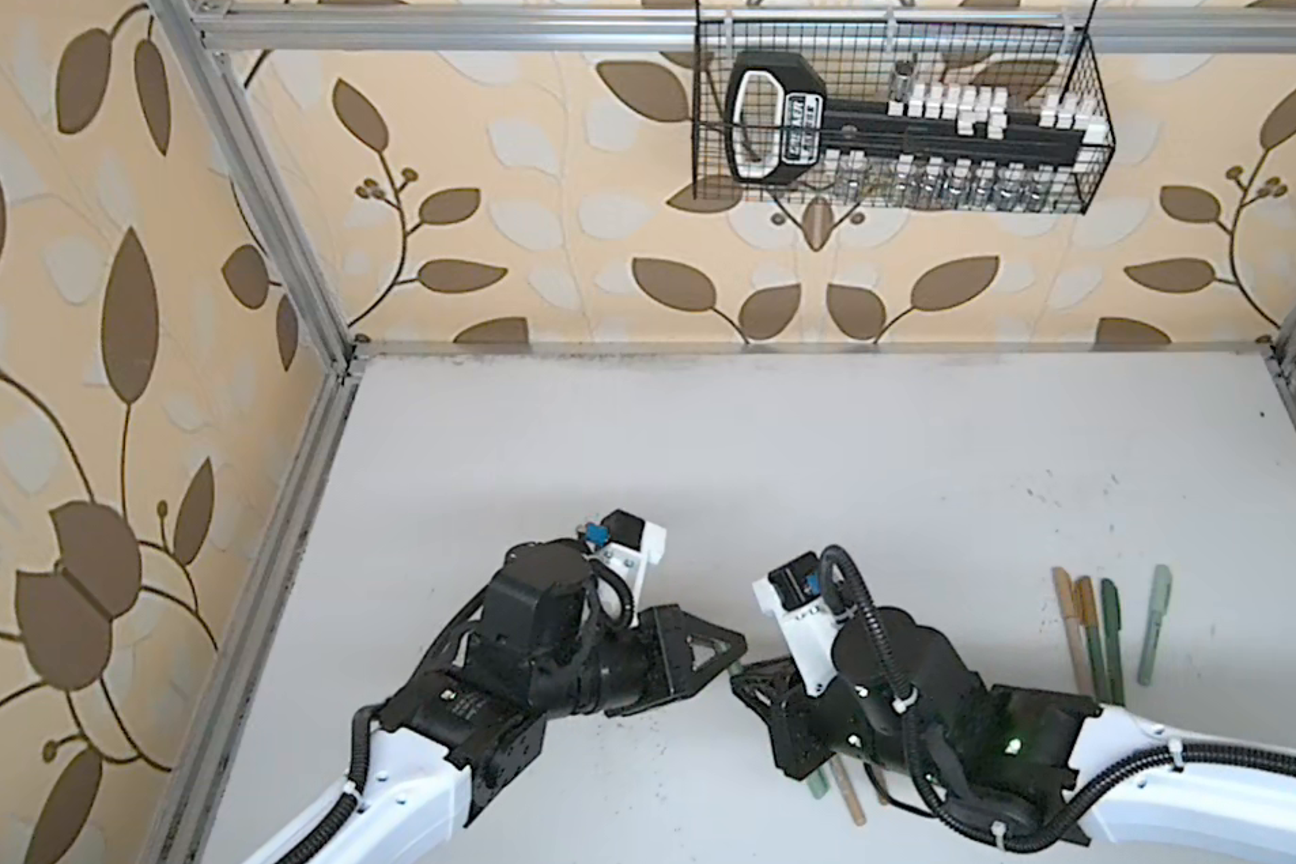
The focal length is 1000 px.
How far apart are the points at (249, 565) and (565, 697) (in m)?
0.611
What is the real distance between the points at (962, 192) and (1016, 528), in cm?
36.9
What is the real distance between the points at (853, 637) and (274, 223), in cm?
87.5
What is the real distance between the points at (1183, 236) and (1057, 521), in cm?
36.4
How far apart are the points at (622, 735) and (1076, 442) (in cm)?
58.9
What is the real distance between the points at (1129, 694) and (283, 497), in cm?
94.8
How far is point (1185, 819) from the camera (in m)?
0.524
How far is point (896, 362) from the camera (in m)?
1.242
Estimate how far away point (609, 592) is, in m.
0.718
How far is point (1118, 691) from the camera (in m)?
0.942
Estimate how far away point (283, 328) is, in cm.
118.2
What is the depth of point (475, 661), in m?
0.642
